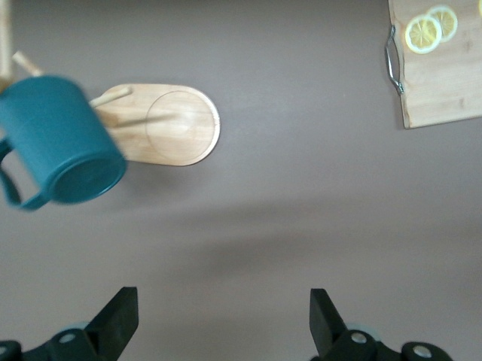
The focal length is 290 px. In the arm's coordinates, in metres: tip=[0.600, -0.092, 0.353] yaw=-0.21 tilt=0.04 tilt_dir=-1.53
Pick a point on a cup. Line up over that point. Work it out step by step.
Cup: pixel (64, 143)
Going straight down, the gripper lands at: (235, 192)
Offset right in the image ~ -0.137 m
Offset up in the image ~ 0.088 m
Image right, in the arm's axes = (cos(yaw), sin(yaw)) = (cos(-0.21), sin(-0.21)) = (0.978, -0.208)
Image up, in the arm's axes = (-sin(yaw), cos(yaw)) = (0.208, 0.978)
Move = offset right * image right + offset up * image up = -0.137 * (0.978, -0.208) + 0.088 * (0.208, 0.978) = (-0.116, 0.115) m
Target = tip + move = (0.600, -0.092) + (-0.116, 0.115) = (0.484, 0.023) m
Distance to move = sqrt((-0.116)**2 + 0.115**2) = 0.163 m
Lined up already (within 0.02 m)? 0.163 >= 0.02, so no
